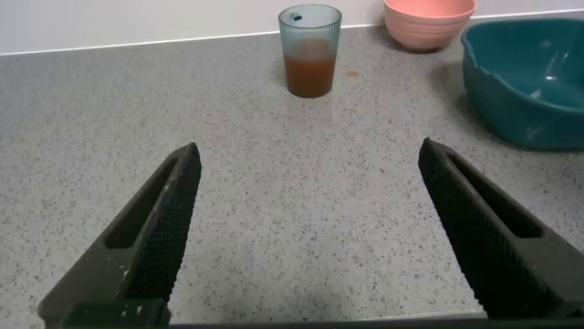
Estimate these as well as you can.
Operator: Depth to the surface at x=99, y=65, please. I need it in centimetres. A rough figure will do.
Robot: about 56 cm
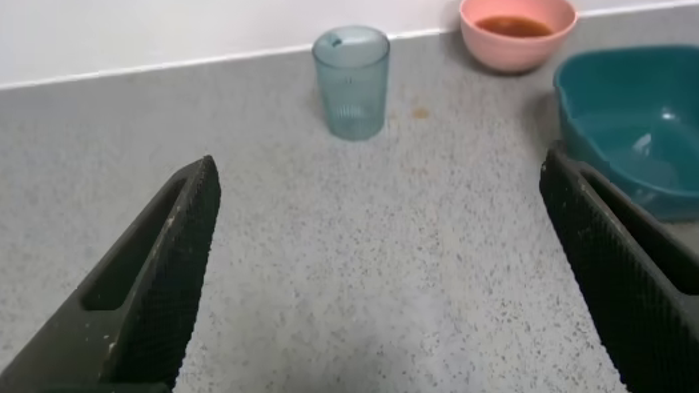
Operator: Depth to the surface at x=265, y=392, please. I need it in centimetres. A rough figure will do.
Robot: about 34 cm
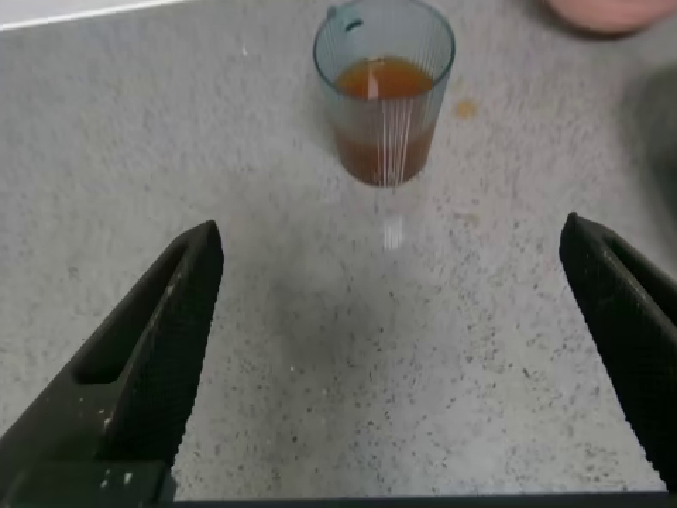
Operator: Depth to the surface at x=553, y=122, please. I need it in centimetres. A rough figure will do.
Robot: about 36 cm
